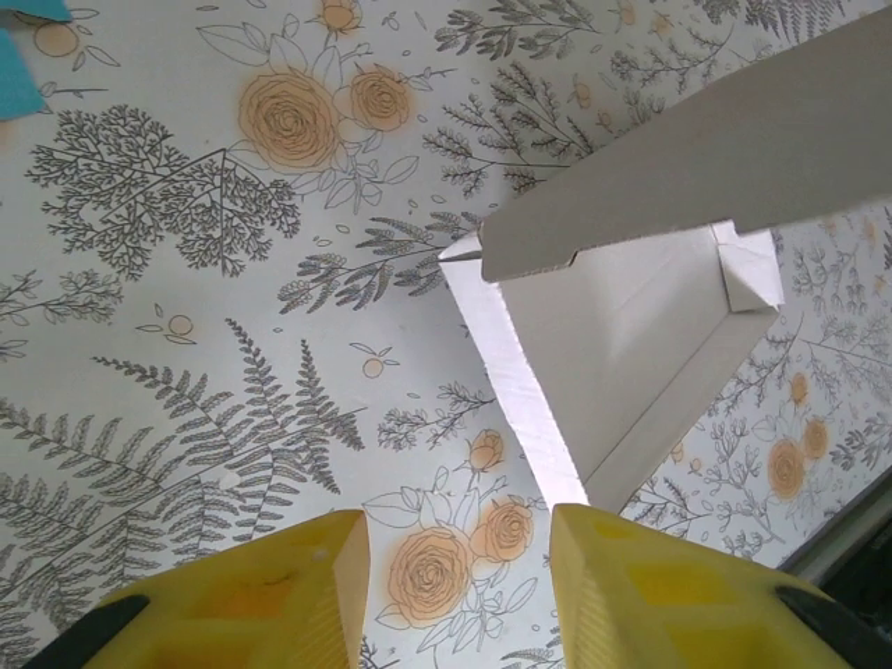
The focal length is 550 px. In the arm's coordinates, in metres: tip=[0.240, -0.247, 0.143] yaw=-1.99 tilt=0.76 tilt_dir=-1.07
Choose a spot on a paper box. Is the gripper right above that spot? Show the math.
Paper box: at (611, 321)
Where the gripper would land: (290, 466)
Error right in the picture ≈ 0.151 m
Error up in the picture ≈ 0.062 m
Picture right, in the arm's axes = (cos(yaw), sin(yaw)) = (cos(-1.99), sin(-1.99)) = (-0.407, -0.913)
Picture up, in the arm's axes = (-sin(yaw), cos(yaw)) = (0.913, -0.407)
Move = error right × picture right + error up × picture up = 0.151 × (-0.407, -0.913) + 0.062 × (0.913, -0.407) = (-0.005, -0.163) m
Goal = tip + move = (0.240, -0.247) + (-0.005, -0.163) = (0.235, -0.410) m
Distance to move = √((-0.005)² + (-0.163)²) = 0.163 m
Lined up (within 0.02 m)? 0.163 ≥ 0.02, so no
